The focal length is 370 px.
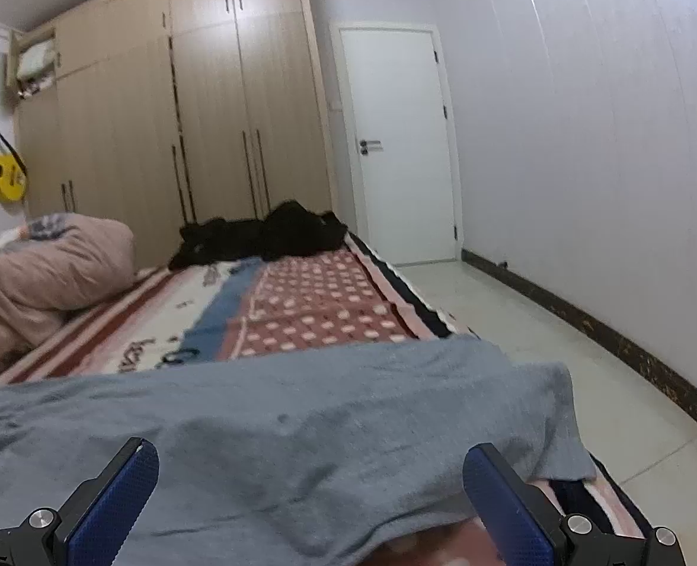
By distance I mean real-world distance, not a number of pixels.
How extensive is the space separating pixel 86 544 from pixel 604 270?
70.41 inches

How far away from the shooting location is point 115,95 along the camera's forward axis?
1.974 meters

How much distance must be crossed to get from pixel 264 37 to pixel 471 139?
62.87 inches

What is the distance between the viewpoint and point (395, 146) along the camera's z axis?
277.9 centimetres

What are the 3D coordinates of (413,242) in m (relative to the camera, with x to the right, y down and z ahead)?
(0.506, -0.324, 2.820)

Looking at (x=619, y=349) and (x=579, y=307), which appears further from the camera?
(x=579, y=307)

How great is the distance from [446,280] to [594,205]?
1.565 meters

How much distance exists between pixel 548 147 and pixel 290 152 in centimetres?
148.2

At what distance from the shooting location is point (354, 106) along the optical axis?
8.940 ft

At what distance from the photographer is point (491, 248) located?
8.019ft

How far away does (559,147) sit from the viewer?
150.7cm

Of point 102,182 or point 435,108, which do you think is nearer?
point 102,182

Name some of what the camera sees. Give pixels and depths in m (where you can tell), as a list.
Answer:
- wardrobe (198, 113): 2.066 m
- pants (258, 439)

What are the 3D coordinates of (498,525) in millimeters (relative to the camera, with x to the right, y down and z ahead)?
(45, 65, 80)

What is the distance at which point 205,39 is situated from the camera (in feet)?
6.720

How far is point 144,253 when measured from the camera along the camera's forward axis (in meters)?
2.041

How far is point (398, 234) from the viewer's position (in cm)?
280.3

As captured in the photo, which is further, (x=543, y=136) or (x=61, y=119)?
(x=61, y=119)
